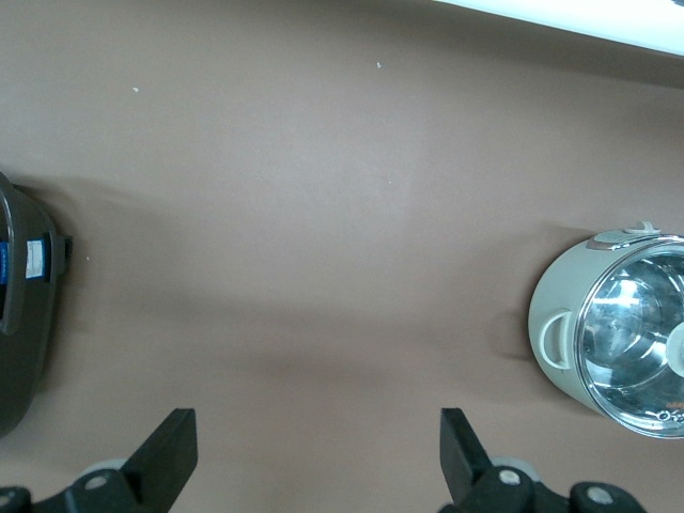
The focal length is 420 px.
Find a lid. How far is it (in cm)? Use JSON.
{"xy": [631, 326], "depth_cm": 58.6}
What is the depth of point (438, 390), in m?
0.62
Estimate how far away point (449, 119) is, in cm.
58.9
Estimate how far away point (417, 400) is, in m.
0.62
